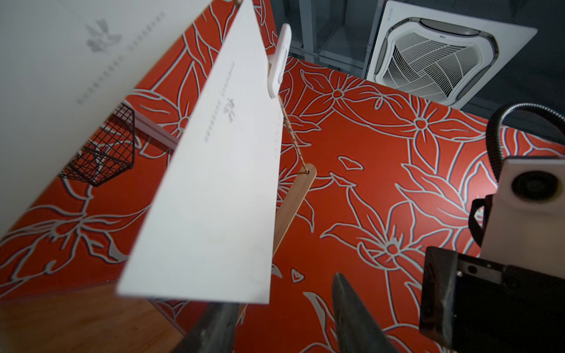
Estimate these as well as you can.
Operator: what depth is the white clothespin at [273, 83] at
(Unit: meters) Roughly is fine.
Robot: The depth is 0.15 m.
Operator: How far must I translate sideways so my jaws align with the white clothespin at [273, 83]? (Unit: meters) Roughly is fine.
Robot: Estimate: 0.01 m left.
